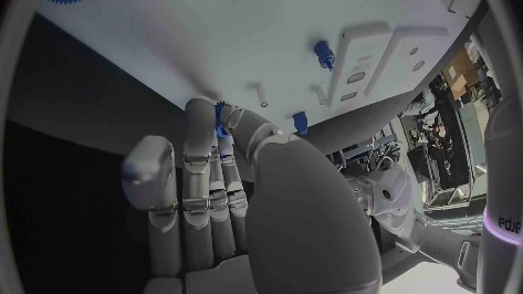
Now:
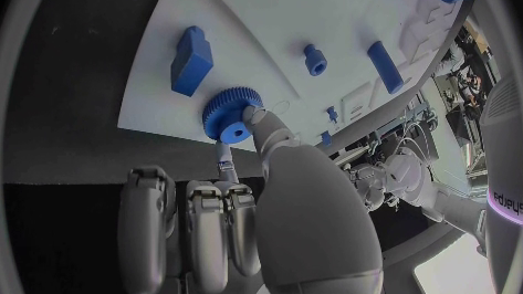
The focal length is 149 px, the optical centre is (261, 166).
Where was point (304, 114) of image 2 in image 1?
[274, 20]
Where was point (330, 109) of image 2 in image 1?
[321, 44]
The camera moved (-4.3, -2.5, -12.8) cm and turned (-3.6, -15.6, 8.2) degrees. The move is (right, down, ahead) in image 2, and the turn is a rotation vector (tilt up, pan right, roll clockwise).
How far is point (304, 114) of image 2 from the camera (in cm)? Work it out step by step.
Same point in image 1: (274, 20)
Lens distortion: too large to triangulate
Depth: about 20.0 cm
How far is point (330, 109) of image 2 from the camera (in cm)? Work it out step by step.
Same point in image 1: (321, 44)
Lens distortion: too large to triangulate
Depth: about 20.9 cm
